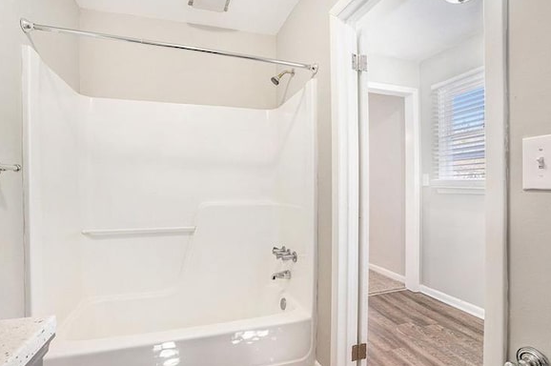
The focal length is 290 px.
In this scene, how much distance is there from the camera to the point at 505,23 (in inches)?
28.8

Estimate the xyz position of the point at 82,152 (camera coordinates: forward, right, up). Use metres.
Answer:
(2.07, -1.38, 0.22)

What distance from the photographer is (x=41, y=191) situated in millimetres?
1525

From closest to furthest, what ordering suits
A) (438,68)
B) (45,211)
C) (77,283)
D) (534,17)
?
(534,17) → (45,211) → (77,283) → (438,68)

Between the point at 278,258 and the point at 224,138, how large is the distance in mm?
1059

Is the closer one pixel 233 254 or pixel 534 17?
pixel 534 17

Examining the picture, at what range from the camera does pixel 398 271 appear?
3366 mm

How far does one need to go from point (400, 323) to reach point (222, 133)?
7.11 feet

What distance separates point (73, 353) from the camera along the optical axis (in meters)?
1.33

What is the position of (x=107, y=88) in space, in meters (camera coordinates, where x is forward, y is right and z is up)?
(2.25, -1.30, 0.73)

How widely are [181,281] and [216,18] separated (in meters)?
2.11

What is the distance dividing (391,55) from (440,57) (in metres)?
0.47

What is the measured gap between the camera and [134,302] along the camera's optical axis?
6.83ft

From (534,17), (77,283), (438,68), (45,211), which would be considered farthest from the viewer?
(438,68)

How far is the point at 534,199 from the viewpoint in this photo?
67 centimetres

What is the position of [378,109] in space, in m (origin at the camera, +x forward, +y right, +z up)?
(3.63, 1.31, 0.93)

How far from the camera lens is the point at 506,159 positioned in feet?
2.40

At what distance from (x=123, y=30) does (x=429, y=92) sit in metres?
2.92

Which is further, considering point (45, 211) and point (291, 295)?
point (291, 295)

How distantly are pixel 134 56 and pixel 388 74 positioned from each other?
2413 millimetres

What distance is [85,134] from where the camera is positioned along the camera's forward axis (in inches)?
82.5

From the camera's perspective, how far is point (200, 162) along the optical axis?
7.64ft
